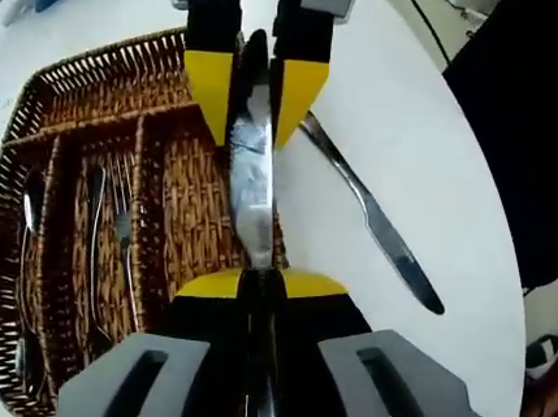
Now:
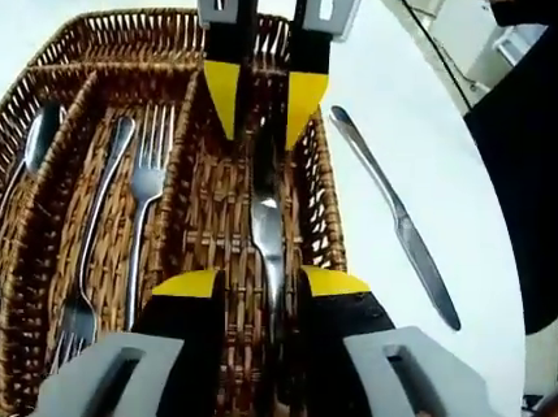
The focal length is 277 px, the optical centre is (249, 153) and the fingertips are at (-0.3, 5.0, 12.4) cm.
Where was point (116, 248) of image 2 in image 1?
[116, 287]
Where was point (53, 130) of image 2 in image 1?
[41, 195]
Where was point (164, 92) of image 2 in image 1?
[123, 138]
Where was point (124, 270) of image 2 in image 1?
[126, 304]
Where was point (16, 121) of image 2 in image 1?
[10, 193]
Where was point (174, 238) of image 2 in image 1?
[154, 273]
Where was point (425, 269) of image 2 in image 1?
[399, 257]
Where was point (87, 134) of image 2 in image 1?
[71, 189]
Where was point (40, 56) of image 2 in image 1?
[12, 126]
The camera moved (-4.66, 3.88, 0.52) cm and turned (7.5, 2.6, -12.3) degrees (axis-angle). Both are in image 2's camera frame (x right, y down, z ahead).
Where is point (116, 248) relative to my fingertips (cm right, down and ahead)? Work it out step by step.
In image 1: (116, 287)
Lens distortion: too large to triangulate
Depth ≈ 14.8 cm
Right of the camera ≈ -8.1 cm
Down from the camera ≈ 5.8 cm
From the fingertips = (right, down, depth) - fingertips = (-8.1, 5.8, 14.8) - (-0.3, 5.0, 12.4) = (-7.8, 0.8, 2.4) cm
Between the fingers? no
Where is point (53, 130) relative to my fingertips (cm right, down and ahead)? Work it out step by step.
In image 1: (41, 195)
Lens distortion: too large to triangulate
Depth ≈ 17.6 cm
Right of the camera ≈ -15.3 cm
Down from the camera ≈ -1.8 cm
From the fingertips = (right, down, depth) - fingertips = (-15.3, -1.8, 17.6) - (-0.3, 5.0, 12.4) = (-15.0, -6.8, 5.2) cm
Between the fingers? no
